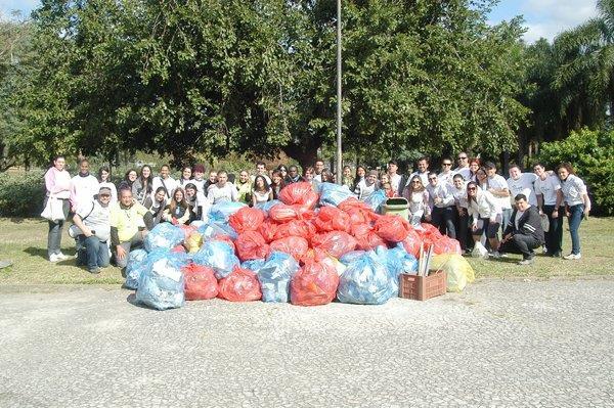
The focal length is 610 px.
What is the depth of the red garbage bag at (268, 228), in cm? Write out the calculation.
Opposite edges: (276, 223), (265, 241)
Real size ≈ 29.4 cm
Apparent size = √((276 − 265)² + (241 − 223)²) = 21 px
Depth = focal length × real size / apparent size = 610 × 29.4 / 21 = 854.0 cm
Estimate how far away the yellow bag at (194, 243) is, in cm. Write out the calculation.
Opposite edges: (193, 231), (193, 253)
Real size ≈ 31.3 cm
Apparent size = 253 − 231 = 22 px
Depth = focal length × real size / apparent size = 610 × 31.3 / 22 = 867.9 cm
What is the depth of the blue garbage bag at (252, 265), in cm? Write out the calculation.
Opposite edges: (240, 265), (265, 262)
Real size ≈ 32.0 cm
Apparent size = √((265 − 240)² + (265 − 262)²) = 25 px
Depth = focal length × real size / apparent size = 610 × 32.0 / 25 = 780.8 cm
